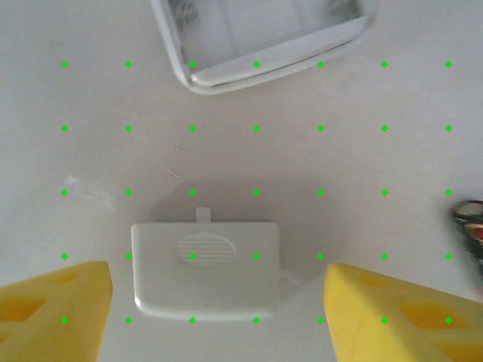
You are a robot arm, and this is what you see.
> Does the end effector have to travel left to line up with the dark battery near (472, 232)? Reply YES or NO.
NO.
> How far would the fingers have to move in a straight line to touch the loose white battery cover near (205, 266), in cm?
1.4 centimeters.
